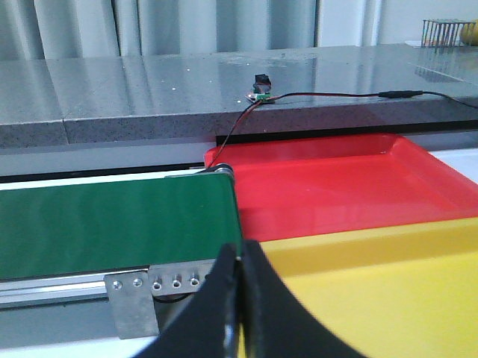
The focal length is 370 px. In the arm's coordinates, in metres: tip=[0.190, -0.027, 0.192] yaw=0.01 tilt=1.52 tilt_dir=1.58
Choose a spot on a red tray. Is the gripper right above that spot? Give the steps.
Red tray: pixel (316, 186)
Where the gripper would land: below the picture
Error right in the picture ≈ 0.101 m
Error up in the picture ≈ 0.383 m
Picture right, in the arm's axes = (cos(yaw), sin(yaw)) = (cos(0.01), sin(0.01)) = (1.000, 0.010)
Picture up, in the arm's axes = (-sin(yaw), cos(yaw)) = (-0.010, 1.000)
Move = error right · picture right + error up · picture up = 0.101 · (1.000, 0.010) + 0.383 · (-0.010, 1.000) = (0.097, 0.384) m
Target = tip + move = (0.190, -0.027) + (0.097, 0.384) = (0.287, 0.357) m
Length of the move = √(0.097² + 0.384²) = 0.396 m
Lined up (within 0.02 m)? 0.396 ≥ 0.02, so no
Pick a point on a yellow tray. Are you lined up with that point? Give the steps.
Yellow tray: pixel (393, 290)
Where the gripper would land: below the picture
Error right in the picture ≈ 0.132 m
Error up in the picture ≈ 0.178 m
Picture right, in the arm's axes = (cos(yaw), sin(yaw)) = (cos(0.01), sin(0.01)) = (1.000, 0.010)
Picture up, in the arm's axes = (-sin(yaw), cos(yaw)) = (-0.010, 1.000)
Move = error right · picture right + error up · picture up = 0.132 · (1.000, 0.010) + 0.178 · (-0.010, 1.000) = (0.130, 0.179) m
Target = tip + move = (0.190, -0.027) + (0.130, 0.179) = (0.320, 0.152) m
Length of the move = √(0.130² + 0.179²) = 0.221 m
Lined up (within 0.02 m)? 0.221 ≥ 0.02, so no
